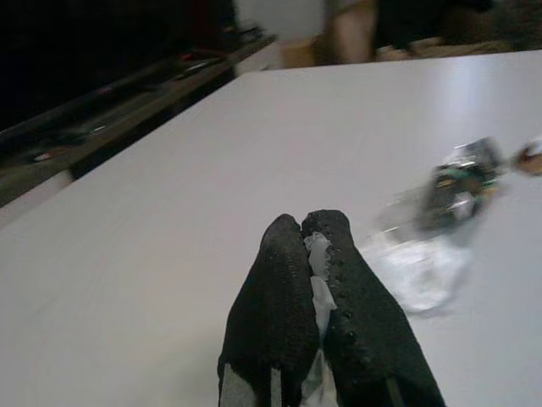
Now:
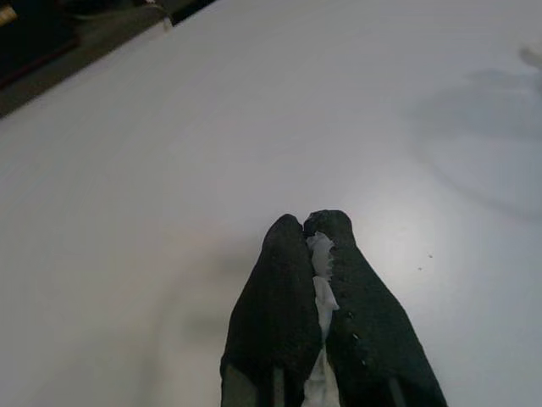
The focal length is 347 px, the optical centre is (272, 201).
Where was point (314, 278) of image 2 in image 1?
on the gripper
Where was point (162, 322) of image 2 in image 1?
out of view
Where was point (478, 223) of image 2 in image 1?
out of view
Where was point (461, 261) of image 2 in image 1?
out of view
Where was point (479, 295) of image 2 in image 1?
out of view
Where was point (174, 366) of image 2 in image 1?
out of view
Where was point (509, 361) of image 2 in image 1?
out of view
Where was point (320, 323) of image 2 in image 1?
on the gripper
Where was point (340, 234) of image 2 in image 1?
on the gripper
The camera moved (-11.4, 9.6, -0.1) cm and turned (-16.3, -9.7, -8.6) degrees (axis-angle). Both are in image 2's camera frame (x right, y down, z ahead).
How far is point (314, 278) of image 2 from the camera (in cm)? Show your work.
Match in image 1: it moves with the camera, so can't triangulate
Depth by eye: about 7.0 cm
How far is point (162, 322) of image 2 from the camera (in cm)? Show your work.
Match in image 1: out of view, so can't triangulate
Depth by eye: about 18.8 cm
